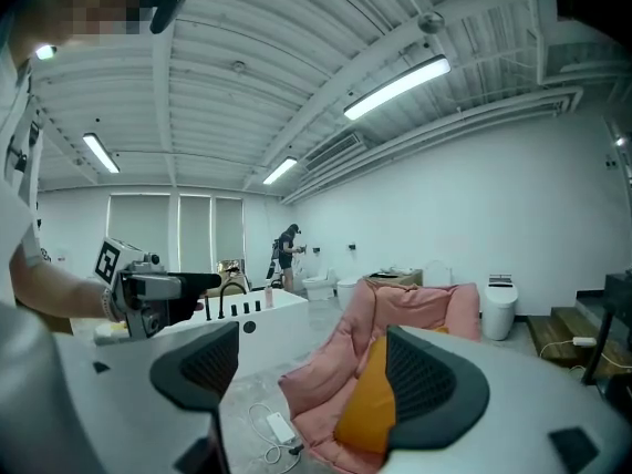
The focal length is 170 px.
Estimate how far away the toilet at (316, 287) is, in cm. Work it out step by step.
Actual size ~ 64.3 cm
Edges: (306, 292), (334, 281)
Size in the image = sqrt((334 - 306)**2 + (292 - 281)**2) = 30 px
Distance from the camera = focal length * actual size / size in the image = 170 * 64.3 / 30 = 364.4 cm
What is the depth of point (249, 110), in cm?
176.7
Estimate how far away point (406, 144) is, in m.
1.979
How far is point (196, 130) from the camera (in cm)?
191.3
